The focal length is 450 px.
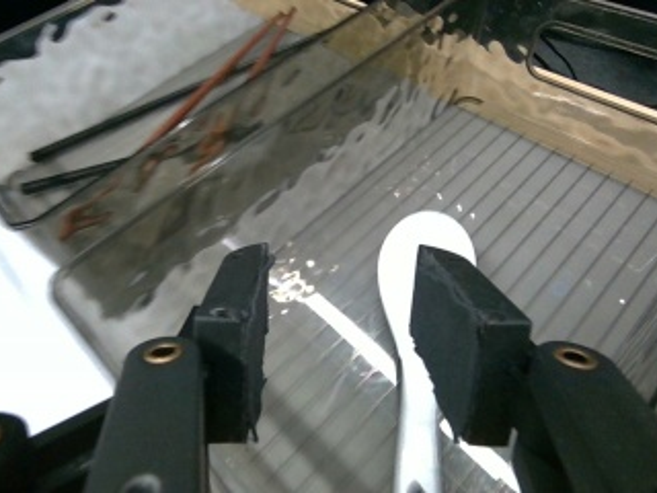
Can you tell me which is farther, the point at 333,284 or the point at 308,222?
the point at 308,222

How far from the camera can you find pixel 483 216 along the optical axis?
0.241 metres

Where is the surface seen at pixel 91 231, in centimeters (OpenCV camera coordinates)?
(-9.7, -0.6, 17.6)

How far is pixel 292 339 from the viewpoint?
207mm

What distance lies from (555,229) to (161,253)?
191mm

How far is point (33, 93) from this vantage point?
0.271 metres

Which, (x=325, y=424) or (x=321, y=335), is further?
(x=321, y=335)

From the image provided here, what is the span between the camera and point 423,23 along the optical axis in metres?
0.221

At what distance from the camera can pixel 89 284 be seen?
0.153 m

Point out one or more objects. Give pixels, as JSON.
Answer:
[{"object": "white spoon", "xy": [411, 270]}]

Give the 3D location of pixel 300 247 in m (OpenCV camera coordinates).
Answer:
(-0.015, 0.001, 0.237)

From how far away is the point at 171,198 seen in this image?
16.6 cm

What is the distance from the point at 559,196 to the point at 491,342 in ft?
0.666

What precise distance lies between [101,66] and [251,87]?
162 mm

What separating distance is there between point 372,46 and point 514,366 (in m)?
0.220

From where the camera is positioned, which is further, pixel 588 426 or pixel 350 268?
pixel 350 268

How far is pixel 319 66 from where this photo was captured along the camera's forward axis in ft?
0.741

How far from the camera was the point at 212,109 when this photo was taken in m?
0.191
